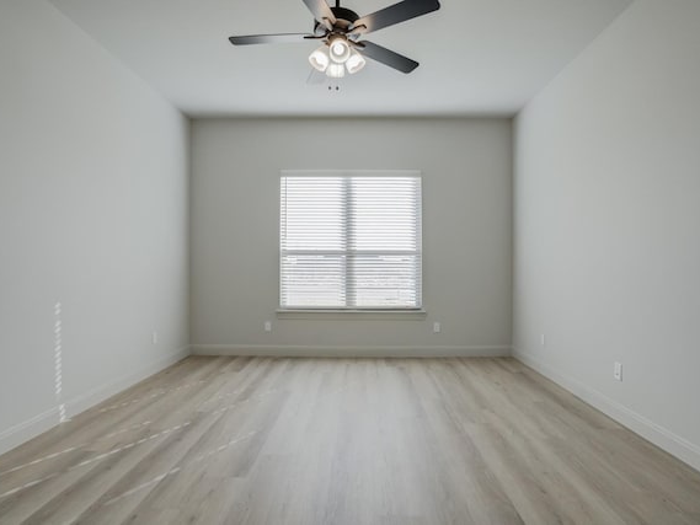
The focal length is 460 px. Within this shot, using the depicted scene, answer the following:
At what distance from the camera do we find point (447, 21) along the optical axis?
3.29 m

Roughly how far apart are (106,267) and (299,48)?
7.85ft

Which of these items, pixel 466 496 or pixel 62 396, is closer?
pixel 466 496

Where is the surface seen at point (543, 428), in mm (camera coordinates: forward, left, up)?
(3065, -1306, -1123)

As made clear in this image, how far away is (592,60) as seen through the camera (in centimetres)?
359

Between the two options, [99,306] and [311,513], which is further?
[99,306]

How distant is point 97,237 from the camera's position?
12.0 feet

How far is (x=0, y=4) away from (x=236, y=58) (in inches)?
64.0

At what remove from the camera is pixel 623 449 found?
2.71 meters

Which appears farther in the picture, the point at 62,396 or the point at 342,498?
the point at 62,396

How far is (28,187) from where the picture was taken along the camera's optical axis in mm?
2922

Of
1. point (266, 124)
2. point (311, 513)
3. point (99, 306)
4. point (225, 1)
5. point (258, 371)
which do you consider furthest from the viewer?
point (266, 124)

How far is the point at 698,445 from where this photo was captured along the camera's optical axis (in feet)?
8.05

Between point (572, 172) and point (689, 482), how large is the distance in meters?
2.53

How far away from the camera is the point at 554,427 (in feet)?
10.1

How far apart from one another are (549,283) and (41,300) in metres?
4.20

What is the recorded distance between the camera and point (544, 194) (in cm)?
453

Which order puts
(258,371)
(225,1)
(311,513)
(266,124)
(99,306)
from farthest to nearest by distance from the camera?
(266,124)
(258,371)
(99,306)
(225,1)
(311,513)

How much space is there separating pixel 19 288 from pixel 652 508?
3610 millimetres

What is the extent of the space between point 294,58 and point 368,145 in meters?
1.76

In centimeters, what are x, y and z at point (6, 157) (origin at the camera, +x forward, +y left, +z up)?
(275, 204, 62)

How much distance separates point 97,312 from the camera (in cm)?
366

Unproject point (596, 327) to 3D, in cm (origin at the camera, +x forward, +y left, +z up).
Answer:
(354, -192, -51)
